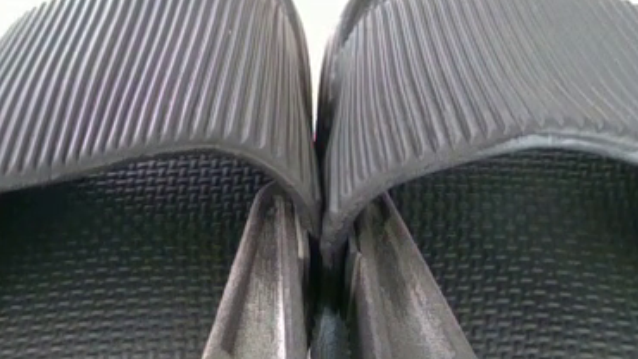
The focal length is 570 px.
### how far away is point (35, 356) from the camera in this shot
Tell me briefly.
Around 10.3 cm.

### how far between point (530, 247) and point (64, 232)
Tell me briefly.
My estimate is 9.7 cm.

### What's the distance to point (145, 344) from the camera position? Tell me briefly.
Somewhere near 10.6 cm.

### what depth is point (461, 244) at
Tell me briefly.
I'd say 11.6 cm.

